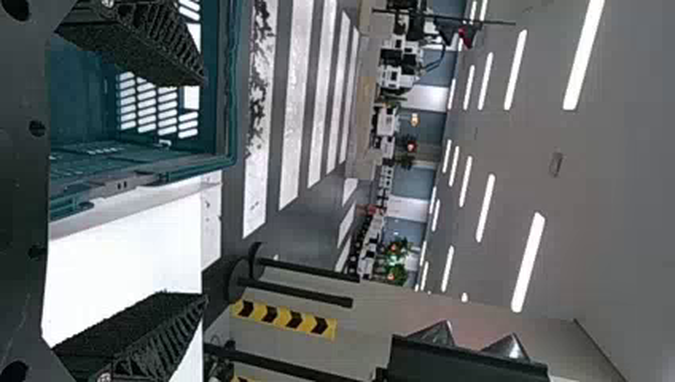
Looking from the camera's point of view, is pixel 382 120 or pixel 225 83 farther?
pixel 382 120

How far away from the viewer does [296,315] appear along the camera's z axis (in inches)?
98.40

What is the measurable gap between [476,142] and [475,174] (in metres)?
0.883

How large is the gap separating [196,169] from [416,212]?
13.449 meters

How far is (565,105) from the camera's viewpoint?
11.966 ft

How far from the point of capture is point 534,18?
17.303ft

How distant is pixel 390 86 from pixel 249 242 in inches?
291.71

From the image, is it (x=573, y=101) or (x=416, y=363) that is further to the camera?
(x=573, y=101)

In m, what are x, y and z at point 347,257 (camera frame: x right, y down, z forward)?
(0.275, 1.835, 9.370)

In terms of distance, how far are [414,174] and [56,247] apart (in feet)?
43.379

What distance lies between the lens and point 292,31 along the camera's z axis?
9.611 ft

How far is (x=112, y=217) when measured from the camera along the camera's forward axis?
1.272ft

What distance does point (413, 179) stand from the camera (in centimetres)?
1319.8

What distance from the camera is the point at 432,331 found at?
178.9 cm

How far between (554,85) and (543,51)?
0.845 m

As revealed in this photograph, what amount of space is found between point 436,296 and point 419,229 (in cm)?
1066.7

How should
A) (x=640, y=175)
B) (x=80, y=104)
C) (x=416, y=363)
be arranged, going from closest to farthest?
(x=80, y=104), (x=416, y=363), (x=640, y=175)

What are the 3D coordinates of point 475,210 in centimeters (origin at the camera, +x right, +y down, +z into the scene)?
(280.9, 43.9, 704.2)

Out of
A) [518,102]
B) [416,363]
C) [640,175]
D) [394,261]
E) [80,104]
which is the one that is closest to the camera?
[80,104]

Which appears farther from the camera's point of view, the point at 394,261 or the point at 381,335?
the point at 394,261

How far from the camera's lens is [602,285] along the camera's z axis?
8.487 feet

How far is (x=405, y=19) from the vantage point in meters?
8.384

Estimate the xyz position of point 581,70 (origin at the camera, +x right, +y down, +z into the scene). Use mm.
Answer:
(2457, -1196, 3441)
